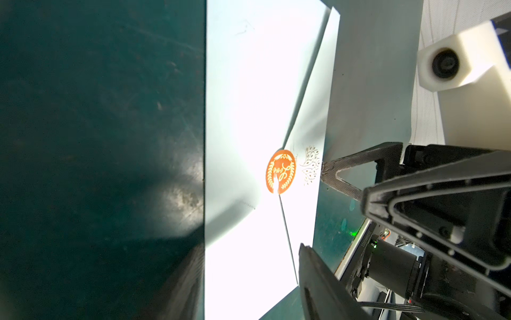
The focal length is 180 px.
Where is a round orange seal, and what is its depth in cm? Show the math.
Pixel: (279, 170)
Opposite edges: (277, 193), (283, 149)
Size in pixels = sqrt((283 - 277)^2 + (193 - 149)^2) = 44 px
Physical size ≈ 3.0 cm
Depth = focal length * physical size / size in pixels = 180 * 3.0 / 44 = 12.3 cm
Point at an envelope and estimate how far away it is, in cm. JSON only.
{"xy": [263, 38], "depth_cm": 10.0}
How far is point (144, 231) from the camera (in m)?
0.076
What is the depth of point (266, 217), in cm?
12.7
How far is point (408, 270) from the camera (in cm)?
26.5
